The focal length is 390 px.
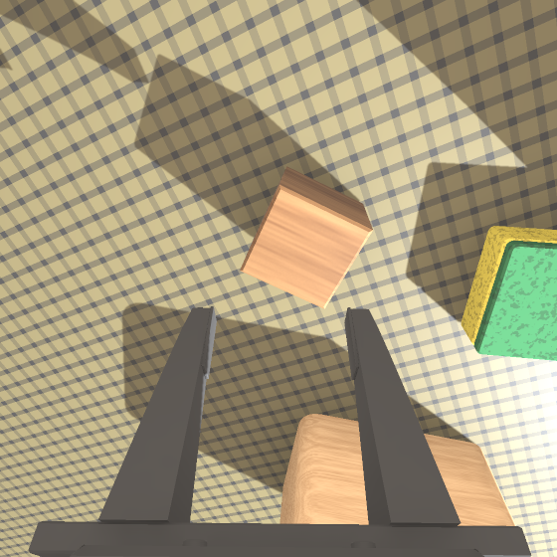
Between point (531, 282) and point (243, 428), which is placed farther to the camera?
point (243, 428)

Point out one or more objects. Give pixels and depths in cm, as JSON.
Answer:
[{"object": "block", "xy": [307, 239], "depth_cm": 16.0}]

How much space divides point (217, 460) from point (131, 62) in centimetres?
25.8

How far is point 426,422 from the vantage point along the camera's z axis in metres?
0.252

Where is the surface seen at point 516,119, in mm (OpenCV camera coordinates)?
(105, -70, 171)

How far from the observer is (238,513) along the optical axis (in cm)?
31.3

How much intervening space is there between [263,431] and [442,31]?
0.248 meters

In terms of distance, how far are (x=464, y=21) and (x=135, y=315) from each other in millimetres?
220

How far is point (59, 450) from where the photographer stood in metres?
0.299

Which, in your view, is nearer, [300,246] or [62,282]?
[300,246]

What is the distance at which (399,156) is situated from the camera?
0.596ft

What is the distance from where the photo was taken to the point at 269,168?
0.623 feet

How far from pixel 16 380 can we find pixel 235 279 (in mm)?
180

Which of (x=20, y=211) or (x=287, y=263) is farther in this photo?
(x=20, y=211)

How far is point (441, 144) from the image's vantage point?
0.178 metres

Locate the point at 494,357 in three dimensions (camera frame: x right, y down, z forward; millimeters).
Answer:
(126, 46, 225)

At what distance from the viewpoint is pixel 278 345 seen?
0.236 meters

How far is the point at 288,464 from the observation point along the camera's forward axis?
0.921ft
